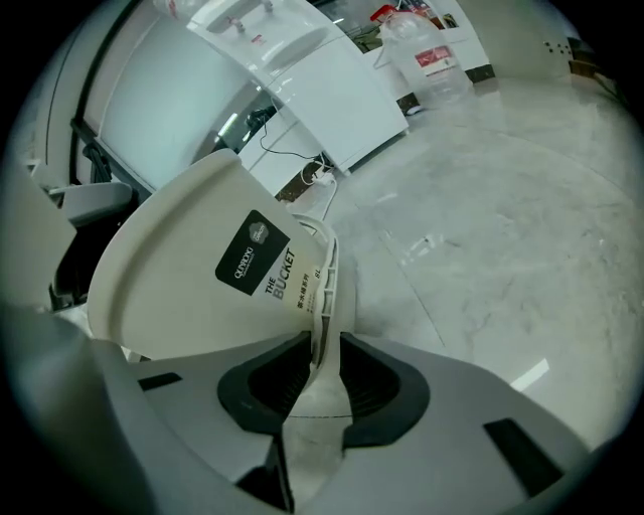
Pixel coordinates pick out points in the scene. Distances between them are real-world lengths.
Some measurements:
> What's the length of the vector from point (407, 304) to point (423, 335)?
About 4.3 centimeters
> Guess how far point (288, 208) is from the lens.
About 81.7 centimeters
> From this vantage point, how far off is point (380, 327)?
About 17.7 centimeters
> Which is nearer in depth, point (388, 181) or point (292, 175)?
Point (388, 181)
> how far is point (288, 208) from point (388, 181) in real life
About 61.1 centimeters
